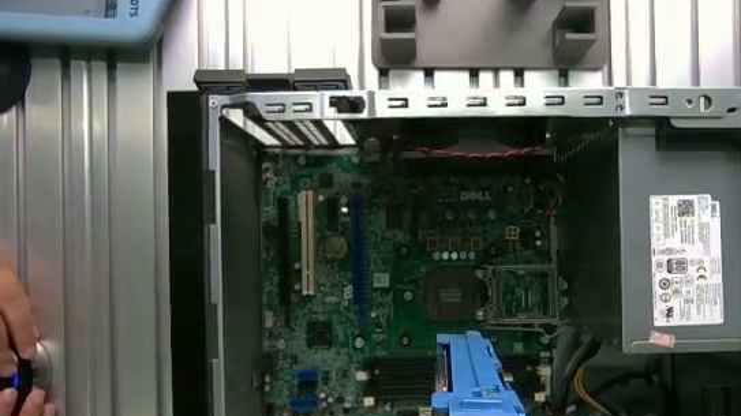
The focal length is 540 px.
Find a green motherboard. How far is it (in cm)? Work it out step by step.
Location: (389, 255)
Edge pixels: (264, 293), (561, 293)
Size in pixels = 561 - 264 = 297 px
Real size ~ 24.5 cm
Distance from the camera = focal length * real size / size in pixels = 540 * 24.5 / 297 = 44.5 cm
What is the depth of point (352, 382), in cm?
45.4
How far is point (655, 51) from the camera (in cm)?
48.2
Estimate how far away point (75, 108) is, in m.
0.467
